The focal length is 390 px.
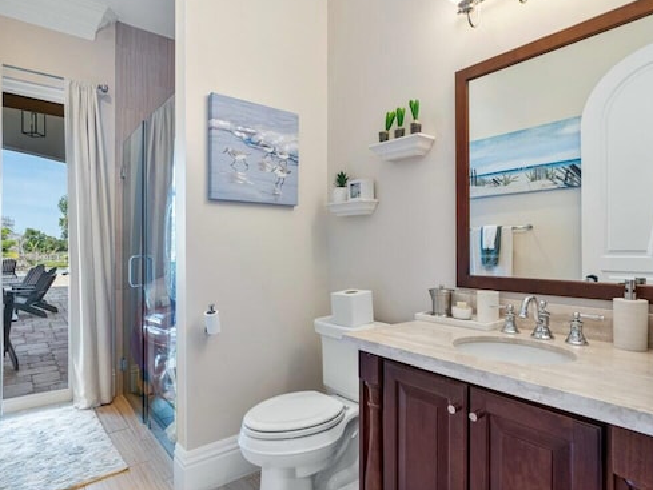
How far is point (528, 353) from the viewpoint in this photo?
1.41 meters

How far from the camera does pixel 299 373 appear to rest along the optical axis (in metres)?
2.28

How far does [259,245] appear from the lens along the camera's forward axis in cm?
211

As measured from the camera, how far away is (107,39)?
9.49 feet

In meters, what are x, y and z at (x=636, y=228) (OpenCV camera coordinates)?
(0.99, -0.05, 1.32)

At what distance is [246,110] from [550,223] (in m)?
1.47

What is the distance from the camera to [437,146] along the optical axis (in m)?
1.82

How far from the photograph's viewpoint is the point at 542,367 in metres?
1.08

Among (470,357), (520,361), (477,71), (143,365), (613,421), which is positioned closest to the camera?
(613,421)

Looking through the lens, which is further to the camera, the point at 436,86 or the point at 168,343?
the point at 168,343

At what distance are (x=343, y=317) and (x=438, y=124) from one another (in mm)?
994

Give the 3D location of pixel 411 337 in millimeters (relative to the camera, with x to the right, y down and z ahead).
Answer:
(304, 331, 1435)

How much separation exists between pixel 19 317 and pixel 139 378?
3.66 ft

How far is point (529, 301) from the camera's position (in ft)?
4.82

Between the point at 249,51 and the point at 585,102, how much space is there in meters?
1.55

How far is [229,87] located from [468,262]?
143 cm

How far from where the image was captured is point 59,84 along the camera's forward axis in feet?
8.77

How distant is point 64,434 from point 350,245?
209cm

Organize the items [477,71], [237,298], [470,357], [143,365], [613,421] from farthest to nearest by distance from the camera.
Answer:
[143,365] → [237,298] → [477,71] → [470,357] → [613,421]

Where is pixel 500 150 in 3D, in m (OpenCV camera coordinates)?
(0.69, -0.38, 1.62)

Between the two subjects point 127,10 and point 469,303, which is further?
point 127,10

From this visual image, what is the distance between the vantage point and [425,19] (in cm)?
186

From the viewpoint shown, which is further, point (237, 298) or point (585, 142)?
point (237, 298)
